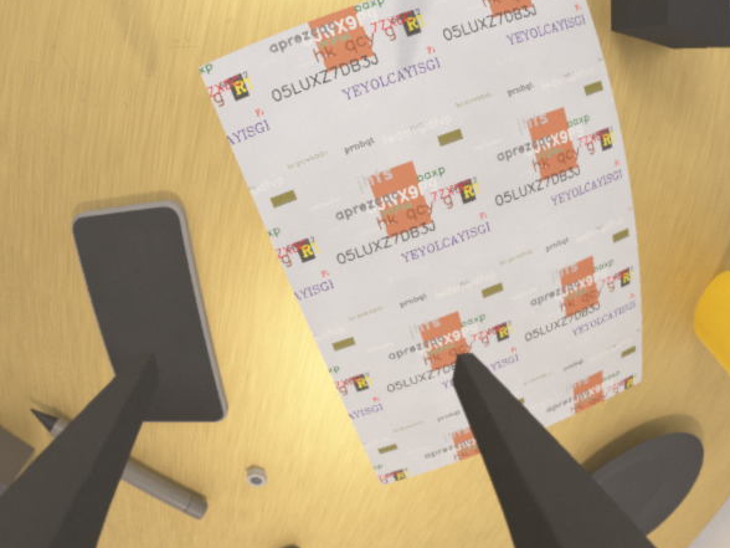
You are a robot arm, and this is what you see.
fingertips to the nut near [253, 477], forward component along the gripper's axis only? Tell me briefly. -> 10.7 cm from the fingertips.
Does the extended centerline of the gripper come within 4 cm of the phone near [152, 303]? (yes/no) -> No.
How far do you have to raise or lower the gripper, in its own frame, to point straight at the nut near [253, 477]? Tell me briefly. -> 17.6 cm down in the tool frame.
